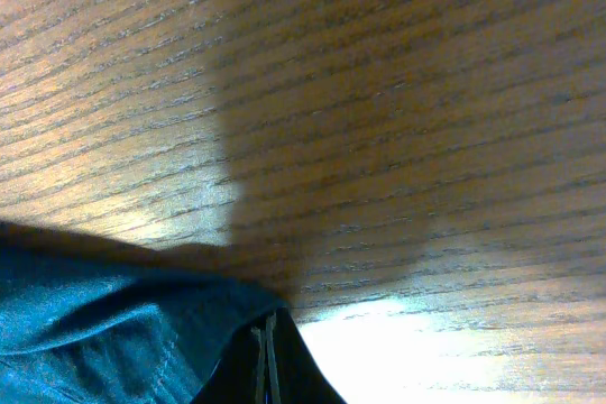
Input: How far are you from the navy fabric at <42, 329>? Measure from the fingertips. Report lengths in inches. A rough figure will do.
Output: Around 3 inches.
